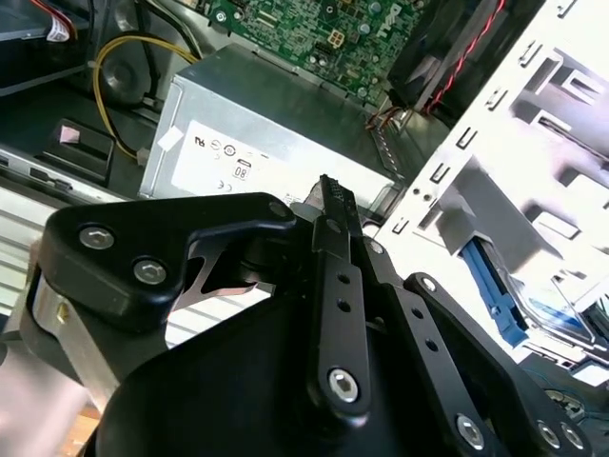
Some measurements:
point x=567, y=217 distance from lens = 0.391 m.
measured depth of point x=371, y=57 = 0.309 m.
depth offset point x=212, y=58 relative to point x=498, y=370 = 0.157 m.
